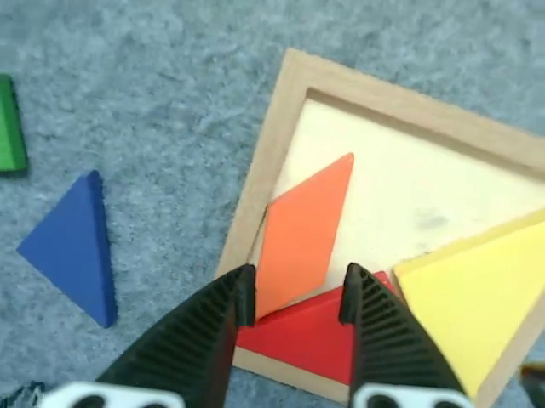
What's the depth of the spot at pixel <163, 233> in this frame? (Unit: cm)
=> 15.1
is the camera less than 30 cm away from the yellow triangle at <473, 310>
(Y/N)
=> Y
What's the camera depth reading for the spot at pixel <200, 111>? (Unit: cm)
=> 13.7
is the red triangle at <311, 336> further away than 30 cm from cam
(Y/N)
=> N
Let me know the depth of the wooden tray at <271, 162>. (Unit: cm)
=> 13.2
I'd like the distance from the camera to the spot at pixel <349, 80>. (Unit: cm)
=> 12.2
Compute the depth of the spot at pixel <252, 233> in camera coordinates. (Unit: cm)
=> 13.9
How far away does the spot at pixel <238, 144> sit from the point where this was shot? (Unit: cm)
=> 13.9
